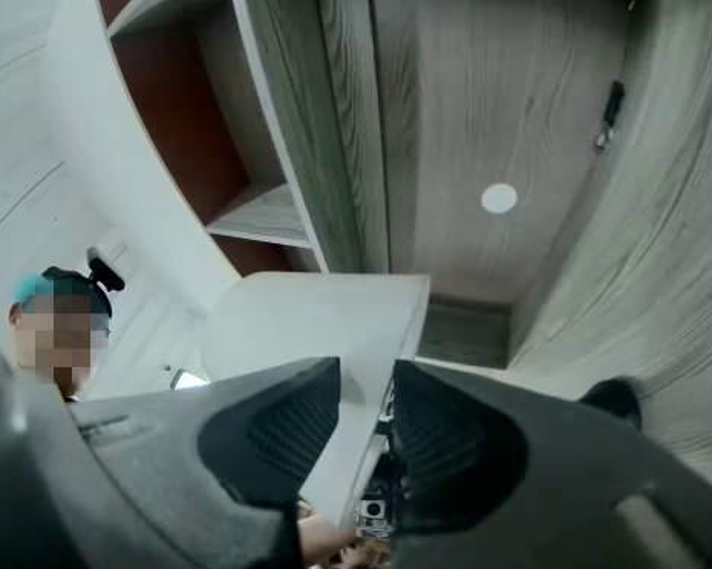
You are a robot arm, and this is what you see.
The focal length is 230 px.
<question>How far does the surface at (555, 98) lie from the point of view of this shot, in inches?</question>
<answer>5.6</answer>
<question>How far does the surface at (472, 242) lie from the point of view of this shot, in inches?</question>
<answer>13.6</answer>
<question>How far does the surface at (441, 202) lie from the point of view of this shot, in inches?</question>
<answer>11.9</answer>
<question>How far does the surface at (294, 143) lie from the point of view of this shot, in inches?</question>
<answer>7.3</answer>
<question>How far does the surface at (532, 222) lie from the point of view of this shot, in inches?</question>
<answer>10.9</answer>
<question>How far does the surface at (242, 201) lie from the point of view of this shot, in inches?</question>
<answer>13.8</answer>
